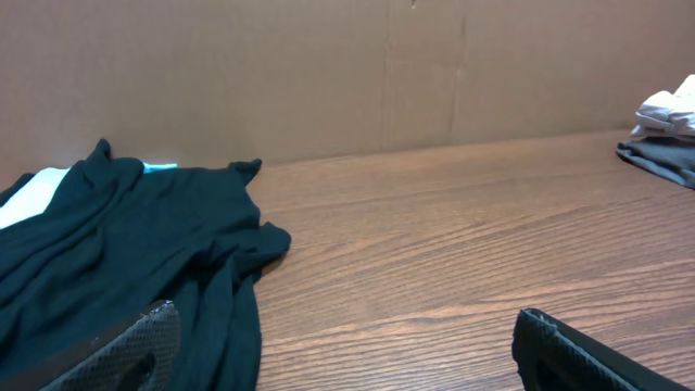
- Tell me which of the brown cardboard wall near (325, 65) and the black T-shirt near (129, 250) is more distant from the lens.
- the brown cardboard wall
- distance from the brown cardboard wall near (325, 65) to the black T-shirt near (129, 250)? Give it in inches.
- 15.0 in
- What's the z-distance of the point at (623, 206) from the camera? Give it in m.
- 0.483 m
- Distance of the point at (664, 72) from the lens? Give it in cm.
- 75.6 cm
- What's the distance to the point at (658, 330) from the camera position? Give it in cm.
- 30.3 cm
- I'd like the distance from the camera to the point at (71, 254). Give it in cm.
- 35.4 cm
